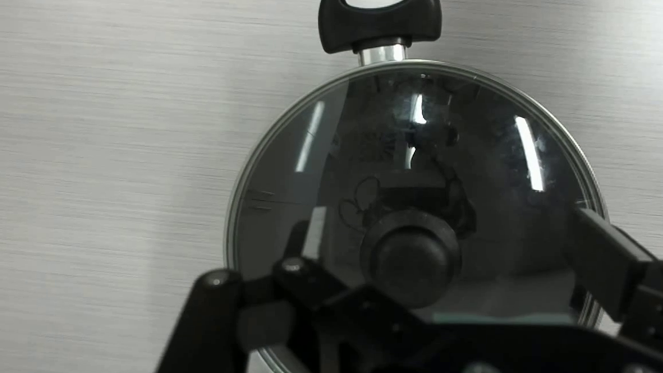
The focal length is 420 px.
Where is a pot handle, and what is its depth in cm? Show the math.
Location: (355, 28)
Edges: (319, 11), (440, 7)
Size in the image = √((440 - 319)² + (11 - 7)²) = 121 px
True size ≈ 8.0 cm
Distance = focal length · true size / size in the image = 420 · 8.0 / 121 = 27.8 cm
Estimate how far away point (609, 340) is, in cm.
8.8
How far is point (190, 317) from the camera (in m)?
0.095
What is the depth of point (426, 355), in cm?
7.8
